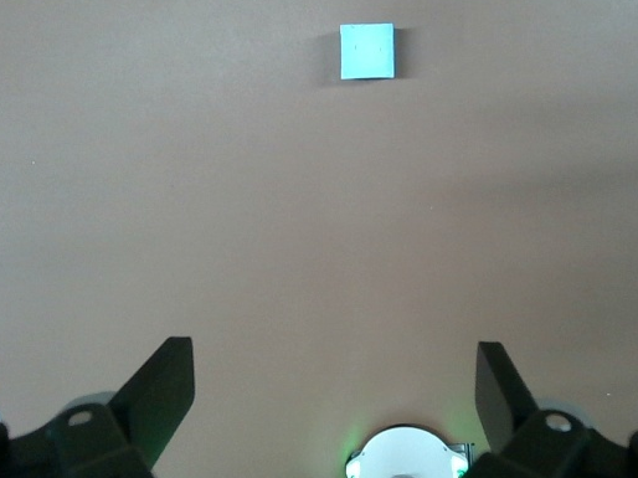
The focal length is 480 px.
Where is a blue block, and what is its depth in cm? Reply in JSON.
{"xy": [366, 42], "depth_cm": 53.7}
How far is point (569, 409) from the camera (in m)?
0.697
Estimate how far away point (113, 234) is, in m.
0.671
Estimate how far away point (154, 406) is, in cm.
12.3
